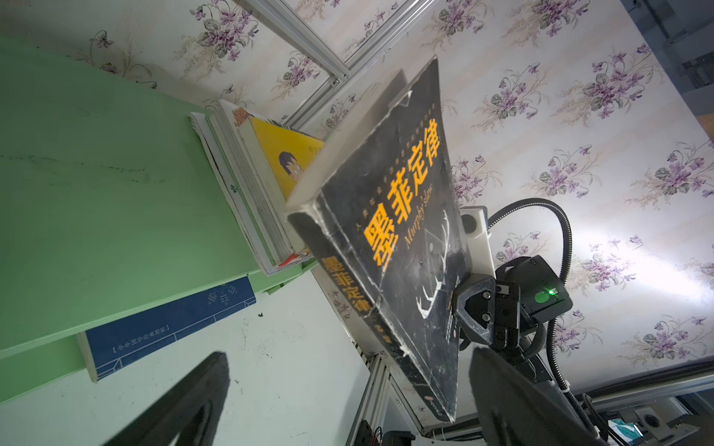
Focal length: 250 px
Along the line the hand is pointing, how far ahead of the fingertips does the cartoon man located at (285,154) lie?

~22.6 centimetres

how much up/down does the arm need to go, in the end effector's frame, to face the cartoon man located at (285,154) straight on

up by 2.1 centimetres

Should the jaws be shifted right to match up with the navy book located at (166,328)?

no

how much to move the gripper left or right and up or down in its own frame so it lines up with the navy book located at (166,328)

left by 20.4 centimetres and down by 13.4 centimetres

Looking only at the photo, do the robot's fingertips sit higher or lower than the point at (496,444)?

higher

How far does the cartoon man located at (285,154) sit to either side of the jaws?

left by 7.7 centimetres

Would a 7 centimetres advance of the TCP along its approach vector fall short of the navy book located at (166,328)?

yes

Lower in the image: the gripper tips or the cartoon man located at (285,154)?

the gripper tips

